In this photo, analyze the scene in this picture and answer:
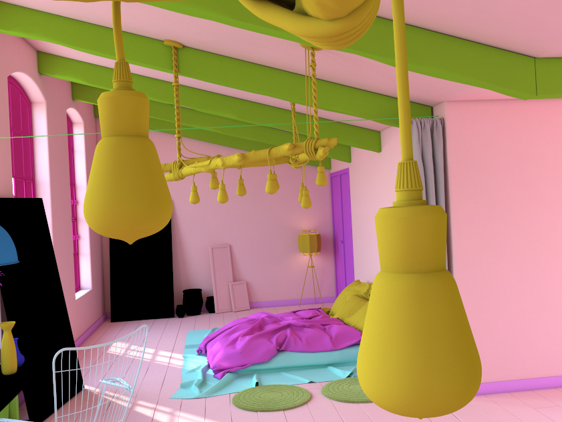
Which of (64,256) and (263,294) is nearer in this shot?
(64,256)

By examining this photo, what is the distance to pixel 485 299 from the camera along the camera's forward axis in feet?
19.3

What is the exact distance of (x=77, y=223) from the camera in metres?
10.3

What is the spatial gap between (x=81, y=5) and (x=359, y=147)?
4.20m

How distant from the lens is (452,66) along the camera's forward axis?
4091 mm

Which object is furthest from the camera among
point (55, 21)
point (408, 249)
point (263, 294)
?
point (263, 294)

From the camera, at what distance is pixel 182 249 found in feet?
37.8

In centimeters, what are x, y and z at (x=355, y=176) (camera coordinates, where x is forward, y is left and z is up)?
(971, -123, 57)

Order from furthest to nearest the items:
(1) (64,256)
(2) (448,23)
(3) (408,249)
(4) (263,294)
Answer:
(4) (263,294) → (1) (64,256) → (2) (448,23) → (3) (408,249)

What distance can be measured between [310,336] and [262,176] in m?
4.95

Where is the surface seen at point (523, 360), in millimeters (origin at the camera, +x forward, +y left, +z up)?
(5939, -2441, -1499)

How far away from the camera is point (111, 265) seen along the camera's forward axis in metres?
11.1

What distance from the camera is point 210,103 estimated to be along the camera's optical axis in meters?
7.90

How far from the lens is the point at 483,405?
18.3 ft

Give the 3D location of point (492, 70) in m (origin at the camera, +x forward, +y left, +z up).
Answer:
(4.12, -1.48, 0.98)

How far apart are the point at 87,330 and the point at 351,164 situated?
16.8 feet

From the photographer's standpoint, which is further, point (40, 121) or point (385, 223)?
point (40, 121)

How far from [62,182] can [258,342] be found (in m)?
3.80

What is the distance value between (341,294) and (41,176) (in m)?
4.51

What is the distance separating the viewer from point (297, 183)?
1176 cm

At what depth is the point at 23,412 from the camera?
6.11 meters

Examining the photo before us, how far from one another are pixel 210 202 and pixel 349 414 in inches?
263

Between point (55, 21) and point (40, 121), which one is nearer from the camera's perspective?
point (55, 21)
